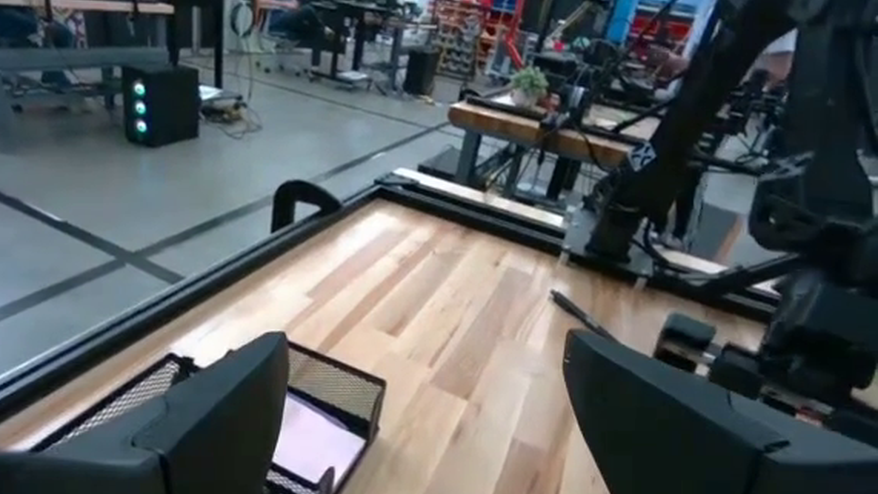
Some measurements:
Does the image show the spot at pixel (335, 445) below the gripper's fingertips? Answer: Yes.
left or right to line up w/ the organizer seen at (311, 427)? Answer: Left, judging by the image.
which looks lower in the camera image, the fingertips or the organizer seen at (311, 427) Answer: In the camera image, the organizer seen at (311, 427) appears lower than the fingertips.
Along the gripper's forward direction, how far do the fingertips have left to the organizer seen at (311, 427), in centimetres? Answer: Roughly 21.0 cm ahead of the tips.
